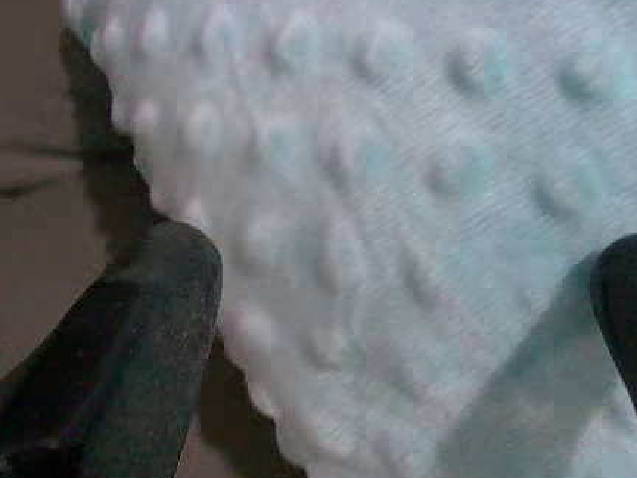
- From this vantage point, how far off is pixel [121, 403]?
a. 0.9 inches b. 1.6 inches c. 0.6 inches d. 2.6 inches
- d
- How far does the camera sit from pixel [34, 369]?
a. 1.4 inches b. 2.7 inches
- b
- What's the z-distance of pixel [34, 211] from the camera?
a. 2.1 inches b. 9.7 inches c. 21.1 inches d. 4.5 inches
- b
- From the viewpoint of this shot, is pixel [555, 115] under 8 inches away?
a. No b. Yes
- b
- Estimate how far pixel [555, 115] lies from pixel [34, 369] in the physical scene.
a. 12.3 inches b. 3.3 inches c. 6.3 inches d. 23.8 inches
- b
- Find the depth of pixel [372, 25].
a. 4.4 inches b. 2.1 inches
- a
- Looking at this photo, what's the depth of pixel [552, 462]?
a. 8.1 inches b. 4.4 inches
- b
